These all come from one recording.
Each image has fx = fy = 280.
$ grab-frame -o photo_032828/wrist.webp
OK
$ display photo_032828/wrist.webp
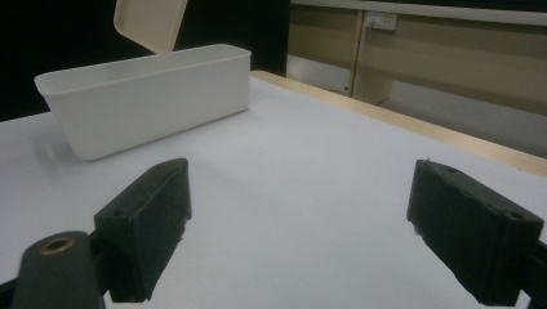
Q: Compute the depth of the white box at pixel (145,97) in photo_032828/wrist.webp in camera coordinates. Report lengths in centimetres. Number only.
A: 35.4
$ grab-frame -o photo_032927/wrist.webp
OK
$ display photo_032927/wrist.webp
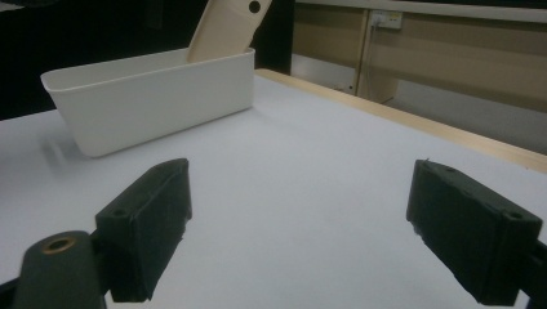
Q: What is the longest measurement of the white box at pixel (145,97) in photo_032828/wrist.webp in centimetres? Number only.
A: 25.4
